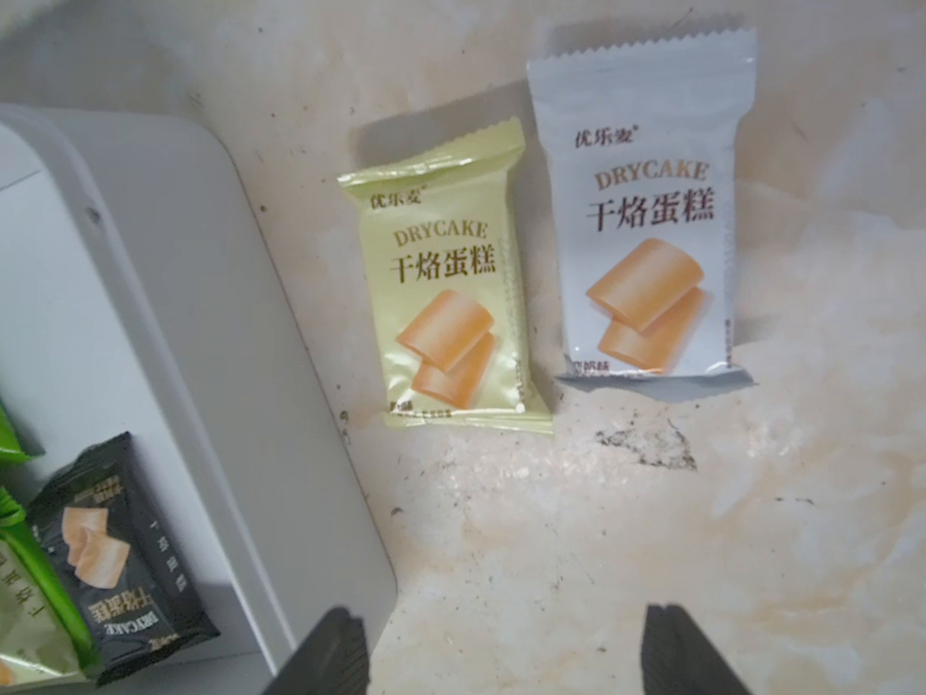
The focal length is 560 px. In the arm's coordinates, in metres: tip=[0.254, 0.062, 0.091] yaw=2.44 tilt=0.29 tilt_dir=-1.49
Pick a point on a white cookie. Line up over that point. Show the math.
White cookie: at (647, 228)
Spot straight below the gripper: (565, 396)
Offset right in the image ≈ 0.020 m
Offset up in the image ≈ 0.052 m
Image right, in the arm's axes = (cos(yaw), sin(yaw)) = (cos(2.44), sin(2.44)) = (-0.764, 0.645)
Image up, in the arm's axes = (-sin(yaw), cos(yaw)) = (-0.645, -0.764)
Move = offset right * image right + offset up * image up = 0.020 * (-0.764, 0.645) + 0.052 * (-0.645, -0.764) = (-0.049, -0.027) m
Goal = tip + move = (0.254, 0.062) + (-0.049, -0.027) = (0.205, 0.035) m
Length of the move = sqrt((-0.049)^2 + (-0.027)^2) = 0.056 m
Lined up before moving (within 0.02 m)? 0.056 >= 0.02, so no
